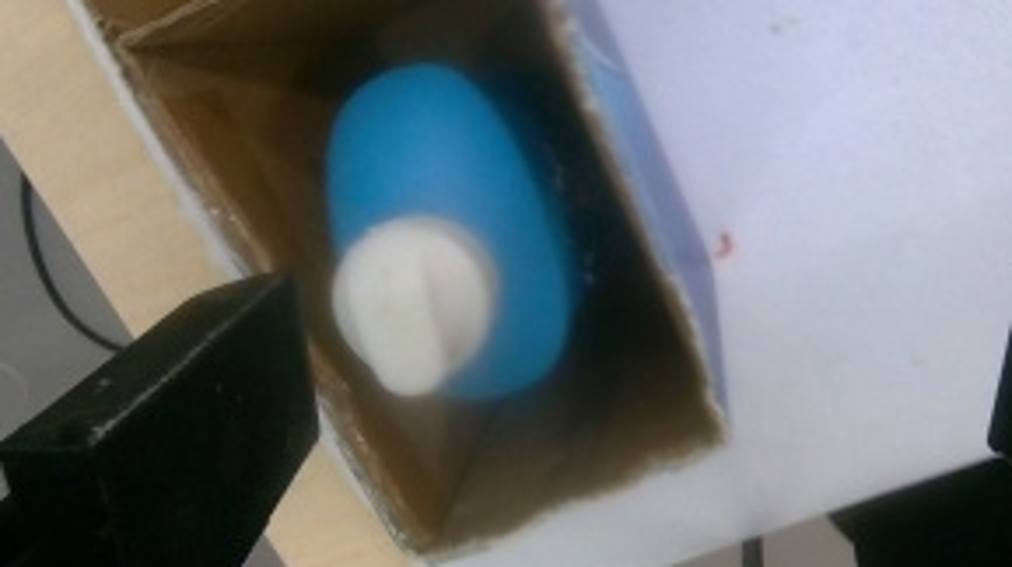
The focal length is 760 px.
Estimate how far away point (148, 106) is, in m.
0.178
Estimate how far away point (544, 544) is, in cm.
39.7
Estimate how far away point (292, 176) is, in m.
0.220
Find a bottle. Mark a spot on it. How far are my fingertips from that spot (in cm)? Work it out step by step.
Where the fingertips would meet: at (639, 331), depth ≈ 11.4 cm
Bottle: at (449, 229), depth ≈ 15.4 cm
Forward = object depth - fingertip depth = 15.4 - 11.4 = 4.0 cm
Right of the fingertips ≈ -3.5 cm
Down from the fingertips ≈ -1.8 cm
Distance = sqrt(forward^2 + right^2 + down^2) = sqrt(4.0^2 + (-3.5)^2 + (-1.8)^2) = 5.6 cm
